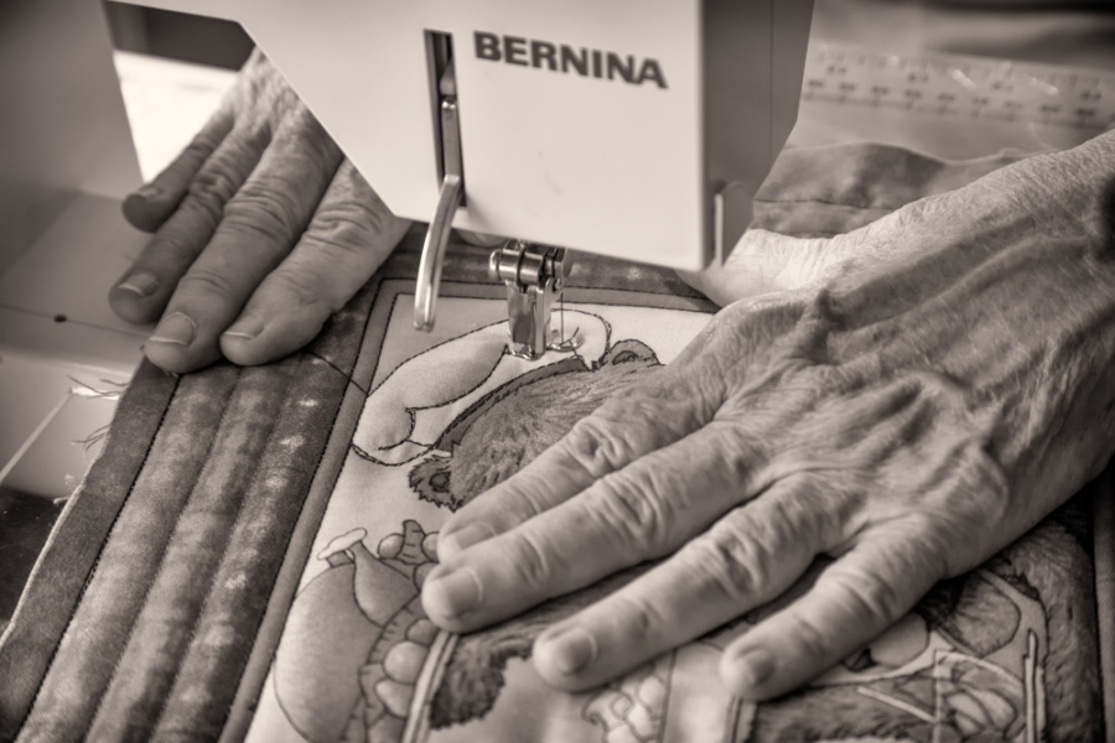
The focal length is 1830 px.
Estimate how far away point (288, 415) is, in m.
0.593
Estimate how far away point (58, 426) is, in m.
0.601
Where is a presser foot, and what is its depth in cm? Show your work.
Pixel: (533, 296)
Opposite edges: (523, 240), (543, 353)
Apparent span = sqrt((543 - 523)^2 + (353 - 240)^2) = 115 px
Physical span ≈ 3.2 cm
Depth = focal length * physical span / apparent span = 1830 * 3.2 / 115 = 50.9 cm
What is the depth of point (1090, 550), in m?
0.538
